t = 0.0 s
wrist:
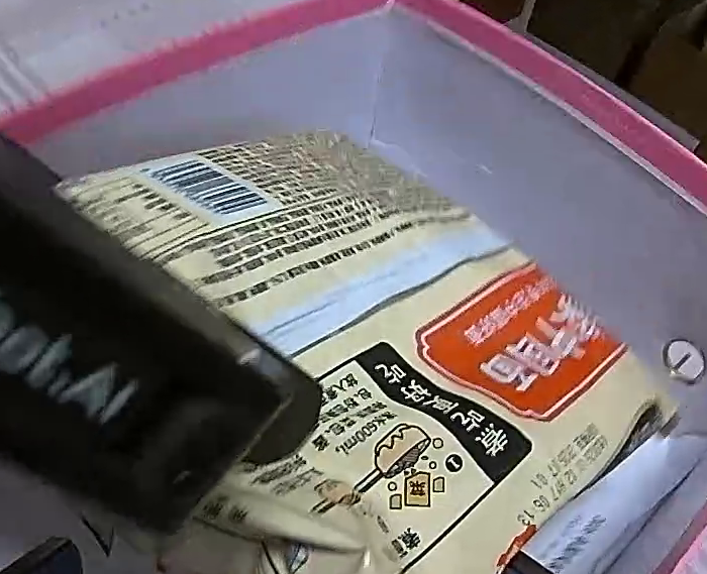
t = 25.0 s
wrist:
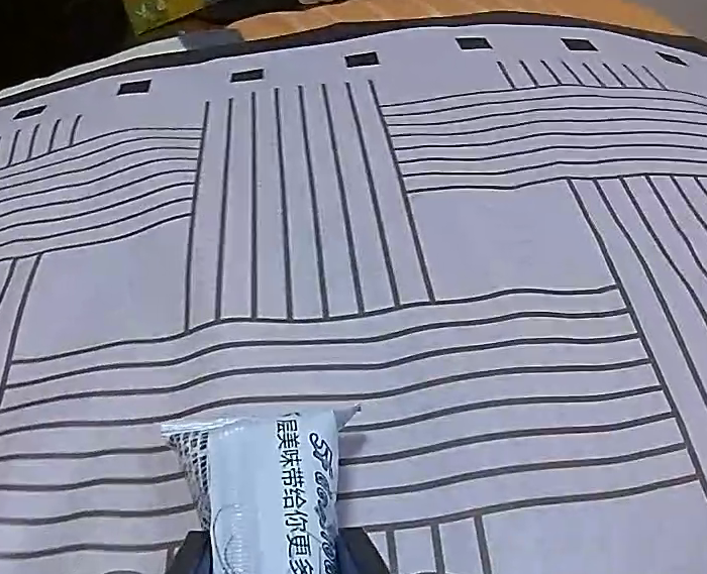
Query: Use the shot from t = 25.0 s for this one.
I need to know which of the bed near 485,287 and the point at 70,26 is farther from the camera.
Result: The point at 70,26.
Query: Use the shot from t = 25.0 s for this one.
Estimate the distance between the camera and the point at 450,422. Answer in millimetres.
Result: It's 191 mm away.
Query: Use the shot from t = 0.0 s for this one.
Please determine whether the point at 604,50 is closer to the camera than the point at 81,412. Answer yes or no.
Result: No.
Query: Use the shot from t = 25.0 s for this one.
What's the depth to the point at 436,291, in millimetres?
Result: The depth is 228 mm.
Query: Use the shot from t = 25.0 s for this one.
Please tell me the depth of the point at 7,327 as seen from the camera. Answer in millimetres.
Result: Estimated at 230 mm.
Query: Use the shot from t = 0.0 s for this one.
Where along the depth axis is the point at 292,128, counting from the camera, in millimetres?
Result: It's about 298 mm away.
